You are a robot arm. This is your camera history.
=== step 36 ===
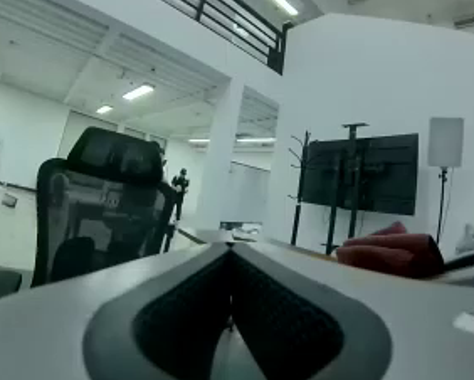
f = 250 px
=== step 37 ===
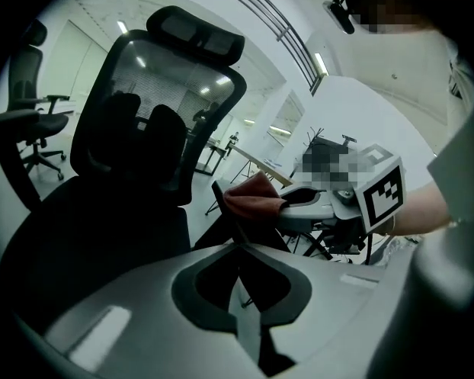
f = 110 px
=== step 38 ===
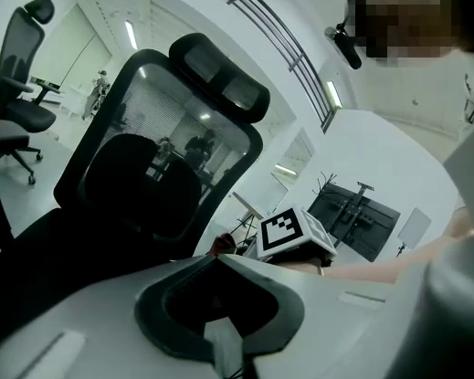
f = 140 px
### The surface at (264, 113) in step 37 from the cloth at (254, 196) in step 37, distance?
around 2.36 metres

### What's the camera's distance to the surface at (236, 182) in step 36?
around 3.81 metres

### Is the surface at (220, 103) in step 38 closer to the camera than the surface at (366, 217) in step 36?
yep

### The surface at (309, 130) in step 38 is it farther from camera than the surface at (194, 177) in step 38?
yep

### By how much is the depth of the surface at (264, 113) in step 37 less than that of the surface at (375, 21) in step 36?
0.56 metres

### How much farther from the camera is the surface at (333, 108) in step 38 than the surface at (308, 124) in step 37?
0.78 metres

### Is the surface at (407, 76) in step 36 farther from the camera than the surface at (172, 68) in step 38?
yep

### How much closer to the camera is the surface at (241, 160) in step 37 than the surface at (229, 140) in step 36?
0.72 metres

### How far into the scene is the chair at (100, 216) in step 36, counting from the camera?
around 0.86 metres

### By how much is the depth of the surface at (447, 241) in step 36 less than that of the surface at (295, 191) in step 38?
0.82 metres

